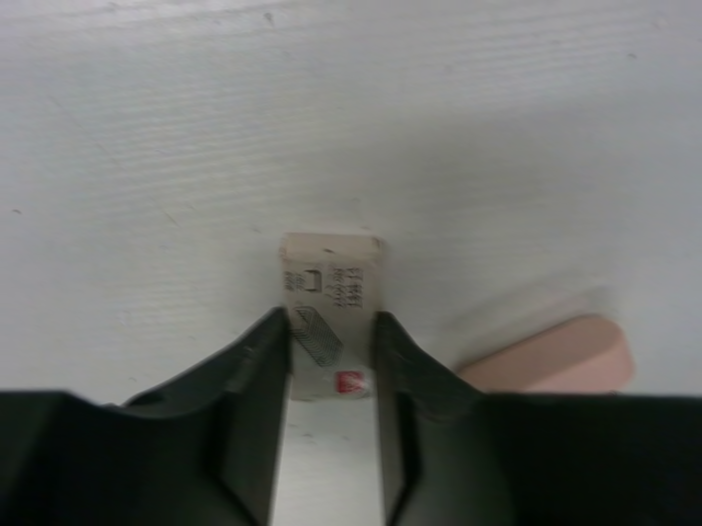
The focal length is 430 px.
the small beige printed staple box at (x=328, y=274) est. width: 27 millimetres
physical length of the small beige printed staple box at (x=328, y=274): 55 millimetres
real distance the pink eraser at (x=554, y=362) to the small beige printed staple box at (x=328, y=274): 80 millimetres
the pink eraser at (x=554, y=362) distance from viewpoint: 140 millimetres
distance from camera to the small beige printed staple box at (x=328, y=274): 127 millimetres
